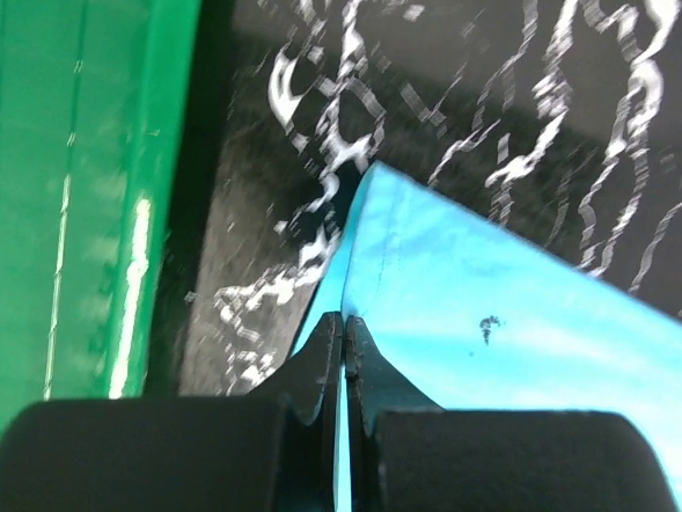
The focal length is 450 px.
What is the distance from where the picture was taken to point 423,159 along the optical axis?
0.694 ft

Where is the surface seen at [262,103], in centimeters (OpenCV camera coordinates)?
(-3.3, -6.4, 19.3)

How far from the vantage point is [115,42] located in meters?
0.176

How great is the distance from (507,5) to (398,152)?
8.0 cm

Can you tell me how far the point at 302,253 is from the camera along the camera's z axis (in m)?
0.213

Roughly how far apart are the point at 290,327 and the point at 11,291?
4.73 inches

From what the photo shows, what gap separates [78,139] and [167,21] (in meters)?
0.067

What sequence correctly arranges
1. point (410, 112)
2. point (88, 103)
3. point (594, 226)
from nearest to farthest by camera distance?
point (88, 103) → point (410, 112) → point (594, 226)

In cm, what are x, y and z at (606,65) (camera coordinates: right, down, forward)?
(12.9, -9.2, 21.6)

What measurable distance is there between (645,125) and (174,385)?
27.1 cm

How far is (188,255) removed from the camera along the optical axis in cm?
20.4

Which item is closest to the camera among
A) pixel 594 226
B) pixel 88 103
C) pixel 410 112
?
pixel 88 103

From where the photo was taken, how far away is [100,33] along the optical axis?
0.175 m

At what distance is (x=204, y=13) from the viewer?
180 millimetres

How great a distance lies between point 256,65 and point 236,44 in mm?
11

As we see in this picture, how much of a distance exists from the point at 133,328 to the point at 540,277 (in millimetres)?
195

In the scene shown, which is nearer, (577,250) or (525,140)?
(525,140)

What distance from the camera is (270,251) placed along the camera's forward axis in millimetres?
210

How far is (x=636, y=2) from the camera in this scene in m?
0.211

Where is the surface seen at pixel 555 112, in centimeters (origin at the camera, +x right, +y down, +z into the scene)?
(10.4, -7.0, 21.7)

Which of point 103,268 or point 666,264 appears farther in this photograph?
point 666,264

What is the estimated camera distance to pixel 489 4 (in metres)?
0.199

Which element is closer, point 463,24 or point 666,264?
point 463,24
